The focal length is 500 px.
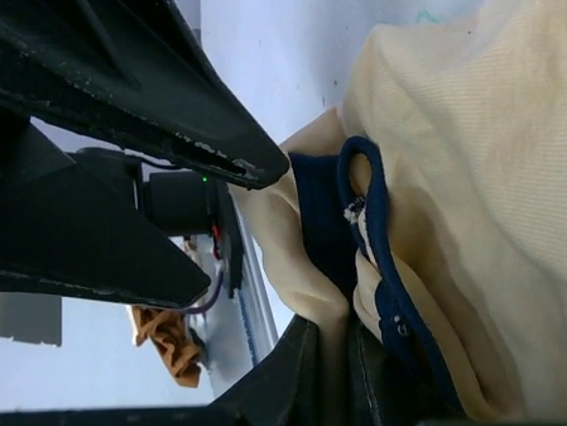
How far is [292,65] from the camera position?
23.2 centimetres

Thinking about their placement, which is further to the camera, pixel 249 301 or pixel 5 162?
pixel 249 301

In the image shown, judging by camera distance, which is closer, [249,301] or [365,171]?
[365,171]

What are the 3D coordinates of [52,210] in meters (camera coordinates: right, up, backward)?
(-0.063, 0.001, -0.144)

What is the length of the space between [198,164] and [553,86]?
0.070m

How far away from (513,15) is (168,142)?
6.8cm

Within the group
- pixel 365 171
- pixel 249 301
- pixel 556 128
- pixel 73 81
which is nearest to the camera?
pixel 556 128

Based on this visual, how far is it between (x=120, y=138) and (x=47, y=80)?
0.016 meters

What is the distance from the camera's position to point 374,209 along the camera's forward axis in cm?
11.0

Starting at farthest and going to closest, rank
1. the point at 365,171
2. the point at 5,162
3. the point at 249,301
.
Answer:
the point at 249,301
the point at 5,162
the point at 365,171

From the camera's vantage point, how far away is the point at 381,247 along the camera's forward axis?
106 millimetres

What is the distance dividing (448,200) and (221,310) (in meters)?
0.503

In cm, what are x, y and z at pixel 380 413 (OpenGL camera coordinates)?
(1.4, -2.9, -7.0)

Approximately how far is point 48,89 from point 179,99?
1.02 inches

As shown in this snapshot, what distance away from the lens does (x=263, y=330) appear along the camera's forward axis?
349 mm

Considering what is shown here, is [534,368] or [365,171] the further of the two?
[365,171]

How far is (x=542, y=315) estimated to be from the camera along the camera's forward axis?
0.080 meters

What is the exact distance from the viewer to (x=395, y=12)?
5.09 inches

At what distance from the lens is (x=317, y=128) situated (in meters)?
0.141

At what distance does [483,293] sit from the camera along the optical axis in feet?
0.306

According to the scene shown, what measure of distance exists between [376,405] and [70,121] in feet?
0.249

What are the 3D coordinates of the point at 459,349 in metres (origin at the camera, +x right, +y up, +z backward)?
(0.036, -0.028, -0.097)

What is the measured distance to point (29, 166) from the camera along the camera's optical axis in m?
0.152
